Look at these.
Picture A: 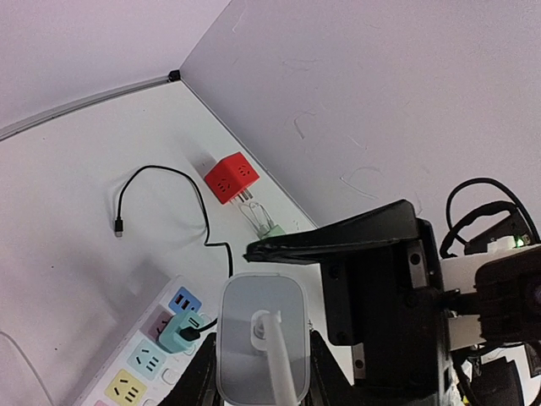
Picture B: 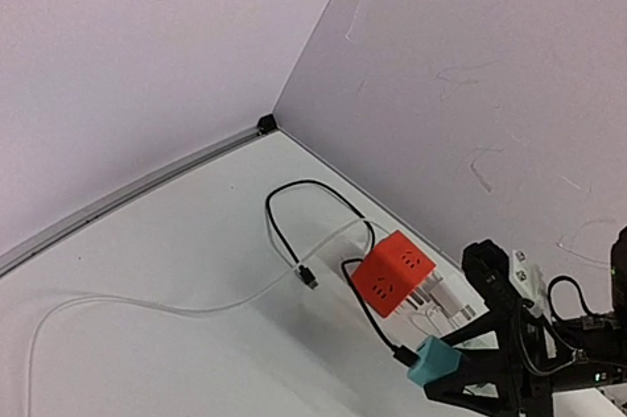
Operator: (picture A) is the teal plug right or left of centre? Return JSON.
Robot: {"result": "left"}
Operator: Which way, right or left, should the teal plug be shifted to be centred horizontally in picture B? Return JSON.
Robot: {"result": "left"}
